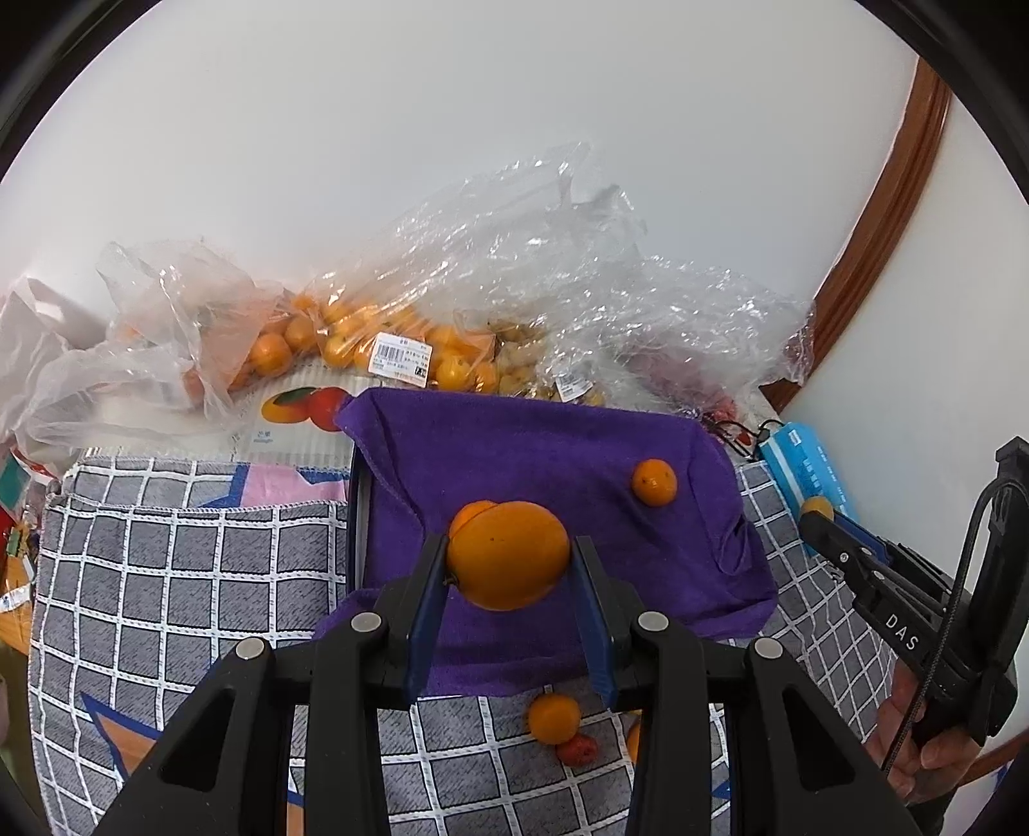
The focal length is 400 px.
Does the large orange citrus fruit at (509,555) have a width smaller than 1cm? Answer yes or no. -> no
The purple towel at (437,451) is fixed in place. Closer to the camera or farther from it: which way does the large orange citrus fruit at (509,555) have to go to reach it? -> farther
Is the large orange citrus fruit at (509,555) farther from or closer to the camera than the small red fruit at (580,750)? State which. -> closer
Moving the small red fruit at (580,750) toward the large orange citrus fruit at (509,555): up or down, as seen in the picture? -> up
